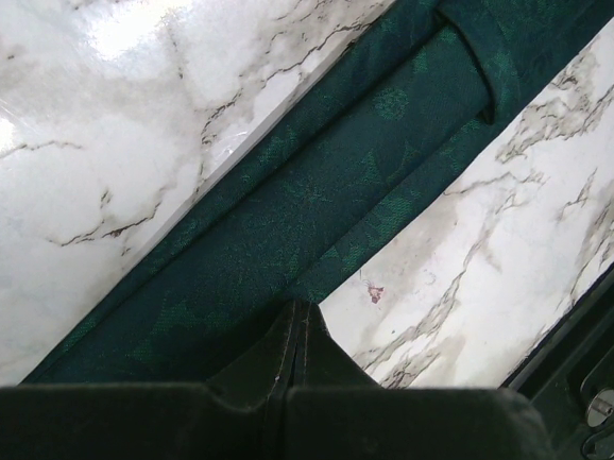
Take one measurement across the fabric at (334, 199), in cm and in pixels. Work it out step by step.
Actual size ≈ 5.8 cm
Edges: (268, 134), (381, 246)
Size in the image = √((381 - 268)² + (246 - 134)²) = 159 px
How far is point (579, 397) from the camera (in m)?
0.259
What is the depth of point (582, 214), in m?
0.219
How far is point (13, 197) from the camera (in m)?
0.106
